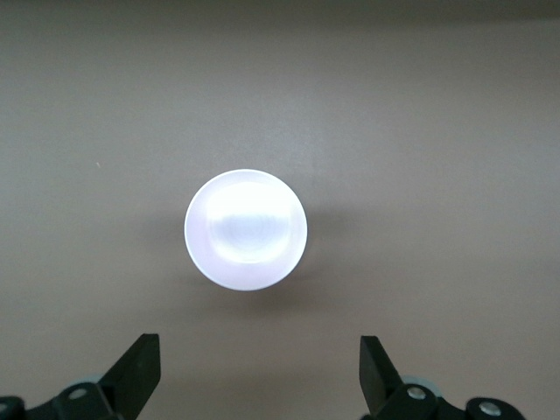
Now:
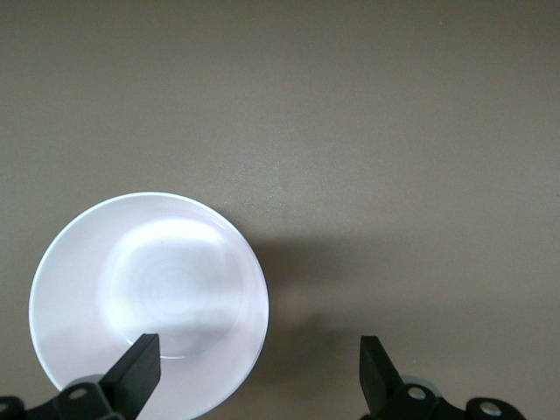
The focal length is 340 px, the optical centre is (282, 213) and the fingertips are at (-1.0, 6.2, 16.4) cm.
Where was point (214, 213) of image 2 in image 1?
[280, 182]
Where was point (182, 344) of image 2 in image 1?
[251, 263]
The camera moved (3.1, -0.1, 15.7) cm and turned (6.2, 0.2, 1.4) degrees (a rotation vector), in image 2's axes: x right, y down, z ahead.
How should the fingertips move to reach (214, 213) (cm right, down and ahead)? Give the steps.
Match in image 1: (280, 182)
Lens distortion: small
With the camera's turn undone = (280, 182) rotated by (-6.2, -0.2, -1.4) degrees = (279, 219)
Parallax in x = 279 − 214 = 65 px
Pixels from centre = 279 − 282 = -3 px
Depth = (focal length × move right − pixels from centre × move ahead) / parallax = (340 × 3.1 − (-3) × 15.7) / 65 = (1054 − (-47.1)) / 65 = 1101.1 / 65 = 16.9 cm
Right of the camera = (x − centre x) × depth / focal length = (214 − 282) × 16.9 / 340 = -3.4 cm
Down from the camera = (y − centre y) × depth / focal length = (213 − 213) × 16.9 / 340 = 0.0 cm
Offset = (right, down, depth) − fingertips = (-3.4, 0.0, 16.9) − (-1.0, 6.2, 16.4) = (-2.4, -6.2, 0.5) cm
If I closed now, would that point be between the fingertips? no
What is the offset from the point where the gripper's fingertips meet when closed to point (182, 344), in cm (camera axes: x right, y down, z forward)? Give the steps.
Match in image 1: (251, 263)
Lens distortion: small
With the camera's turn undone = (251, 263) rotated by (-6.2, -0.2, -1.4) degrees = (251, 302)
Parallax in x = 251 − 182 = 69 px
Pixels from centre = 251 − 282 = -31 px
Depth = (focal length × move right − pixels from centre × move ahead) / parallax = (340 × 3.1 − (-31) × 15.7) / 69 = (1054 − (-486.7)) / 69 = 1540.7 / 69 = 22.3 cm
Right of the camera = (x − centre x) × depth / focal length = (182 − 282) × 22.3 / 340 = -6.6 cm
Down from the camera = (y − centre y) × depth / focal length = (344 − 213) × 22.3 / 340 = 8.6 cm
Offset = (right, down, depth) − fingertips = (-6.6, 8.6, 22.3) − (-1.0, 6.2, 16.4) = (-5.6, 2.4, 5.9) cm
If I closed now, would that point be between the fingertips? no
